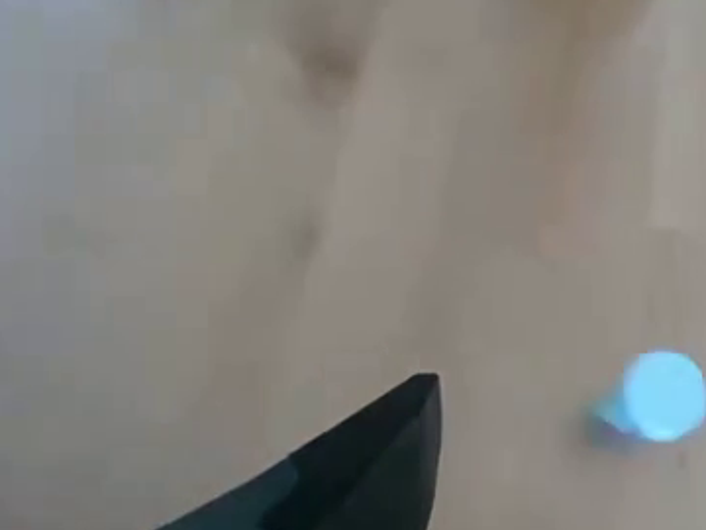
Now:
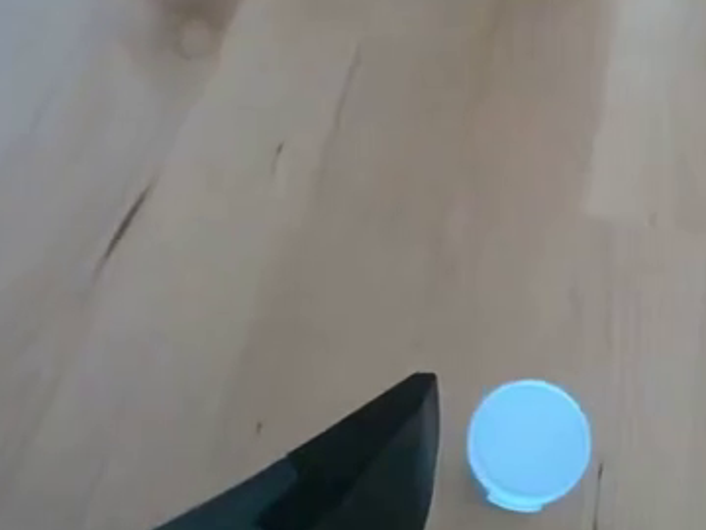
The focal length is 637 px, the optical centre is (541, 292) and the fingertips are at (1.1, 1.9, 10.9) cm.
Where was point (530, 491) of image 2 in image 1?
[668, 426]
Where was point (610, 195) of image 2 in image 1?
[666, 207]
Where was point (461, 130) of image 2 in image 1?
[549, 152]
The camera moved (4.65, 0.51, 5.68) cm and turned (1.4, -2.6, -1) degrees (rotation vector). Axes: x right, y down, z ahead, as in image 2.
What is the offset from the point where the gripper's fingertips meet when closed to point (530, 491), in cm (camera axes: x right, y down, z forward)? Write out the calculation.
Match in image 1: (668, 426)
Lens distortion: small
Corrected for the turn = (668, 426) rotated by (-1.4, 2.6, 1) degrees = (697, 446)
Disparity in x = 697 - 530 = 167 px
Pixels from centre = 697 - 541 = 156 px
Depth = (focal length * move right - pixels from centre * move ahead) / disparity = (637 * 4.65 - 156 * 5.68) / 167 = (2962.05 - 886.08) / 167 = 2075.97 / 167 = 12.4 cm
Right of the camera = (x - centre x) * depth / focal length = (530 - 541) * 12.4 / 637 = -0.2 cm
Down from the camera = (y - centre y) * depth / focal length = (491 - 292) * 12.4 / 637 = 3.9 cm
Offset = (right, down, depth) - fingertips = (-0.2, 3.9, 12.4) - (1.1, 1.9, 10.9) = (-1.3, 2.0, 1.5) cm
Between the fingers? no
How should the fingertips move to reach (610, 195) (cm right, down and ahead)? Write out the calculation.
Match in image 1: (666, 207)
Lens distortion: small
Corrected for the turn = (666, 207) rotated by (-1.4, 2.6, 1) degrees = (697, 224)
Disparity in x = 697 - 610 = 87 px
Pixels from centre = 697 - 541 = 156 px
Depth = (focal length * move right - pixels from centre * move ahead) / disparity = (637 * 4.65 - 156 * 5.68) / 87 = (2962.05 - 886.08) / 87 = 2075.97 / 87 = 23.9 cm
Right of the camera = (x - centre x) * depth / focal length = (610 - 541) * 23.9 / 637 = 2.6 cm
Down from the camera = (y - centre y) * depth / focal length = (195 - 292) * 23.9 / 637 = -3.6 cm
Offset = (right, down, depth) - fingertips = (2.6, -3.6, 23.9) - (1.1, 1.9, 10.9) = (1.5, -5.5, 13.0) cm
Between the fingers? no
